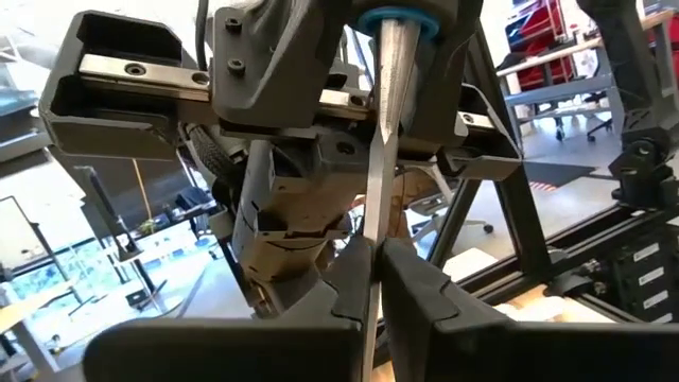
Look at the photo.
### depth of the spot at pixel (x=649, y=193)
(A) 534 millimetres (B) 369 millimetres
(A)

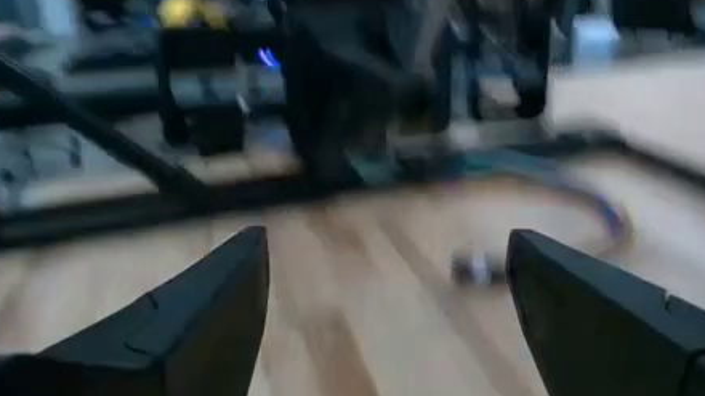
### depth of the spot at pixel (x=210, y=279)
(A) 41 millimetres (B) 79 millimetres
(B)

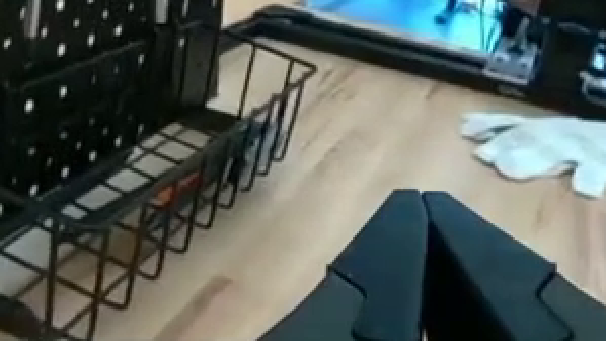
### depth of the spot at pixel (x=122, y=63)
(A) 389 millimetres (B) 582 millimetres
(A)

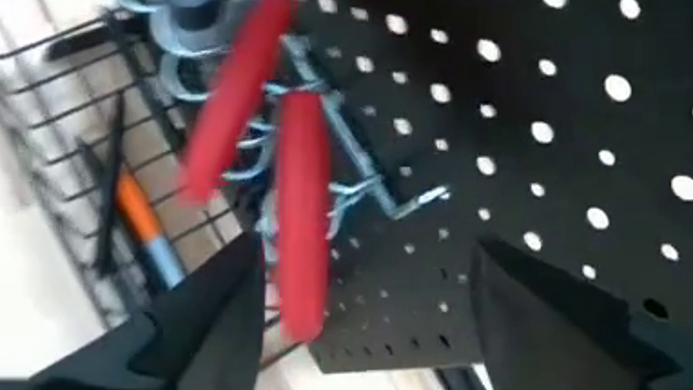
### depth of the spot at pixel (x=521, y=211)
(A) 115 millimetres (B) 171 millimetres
(B)

